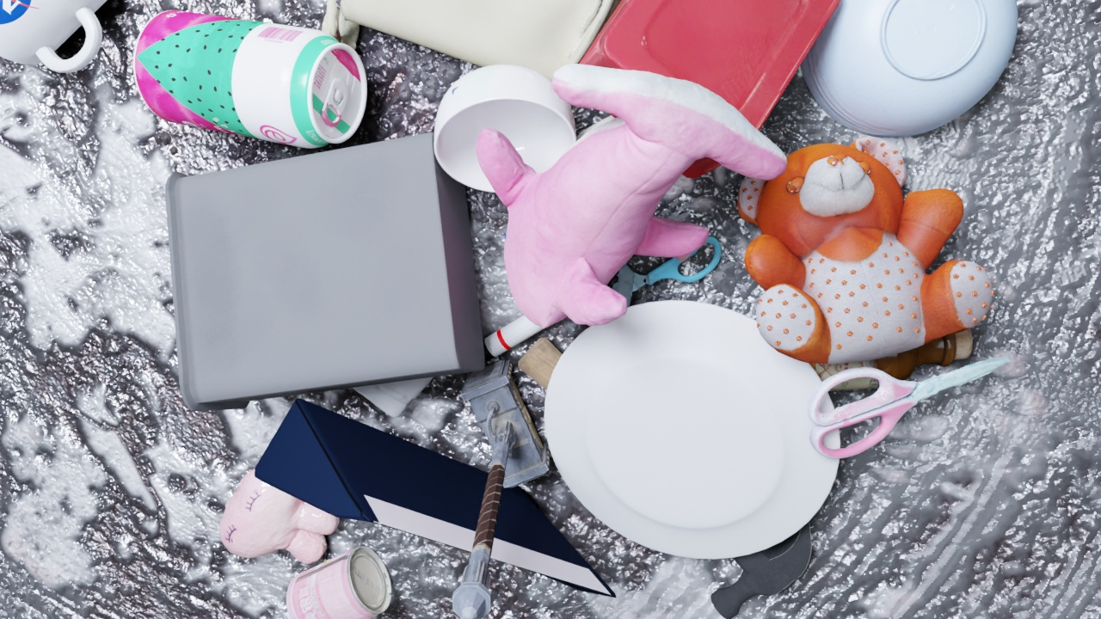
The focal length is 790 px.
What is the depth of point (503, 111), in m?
0.562
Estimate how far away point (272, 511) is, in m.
0.730
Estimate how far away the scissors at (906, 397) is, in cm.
59.7
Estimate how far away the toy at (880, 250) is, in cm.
57.7
